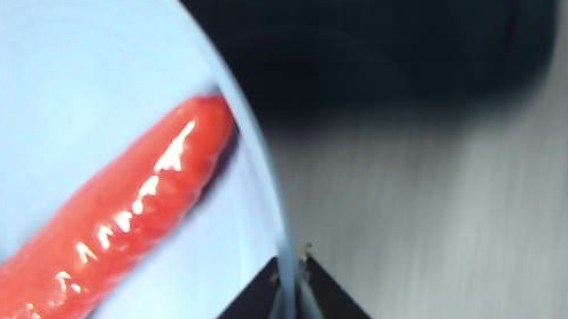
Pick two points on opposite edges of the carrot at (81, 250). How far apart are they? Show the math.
Real size ≈ 3.0 cm
Edges: (53, 216), (113, 287)
Apparent size = √((113 − 53)² + (287 − 216)²) = 93 px
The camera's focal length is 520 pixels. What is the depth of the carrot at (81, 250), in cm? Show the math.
Distance = focal length × real size ÷ apparent size = 520 × 3.0 ÷ 93 = 16.8 cm
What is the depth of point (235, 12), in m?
0.223
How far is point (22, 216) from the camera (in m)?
0.190
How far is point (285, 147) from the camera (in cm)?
22.5
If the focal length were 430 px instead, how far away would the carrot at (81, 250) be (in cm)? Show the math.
Distance = focal length × real size ÷ apparent size = 430 × 3.0 ÷ 93 = 13.9 cm
